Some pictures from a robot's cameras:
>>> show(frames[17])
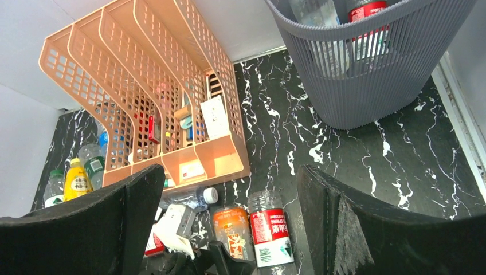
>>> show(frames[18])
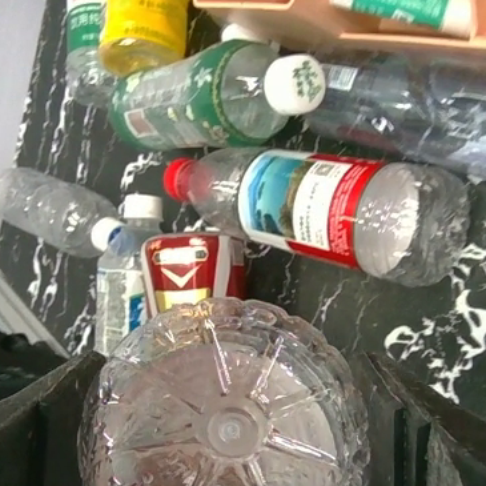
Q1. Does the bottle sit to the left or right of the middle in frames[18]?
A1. right

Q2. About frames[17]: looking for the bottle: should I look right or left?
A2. left

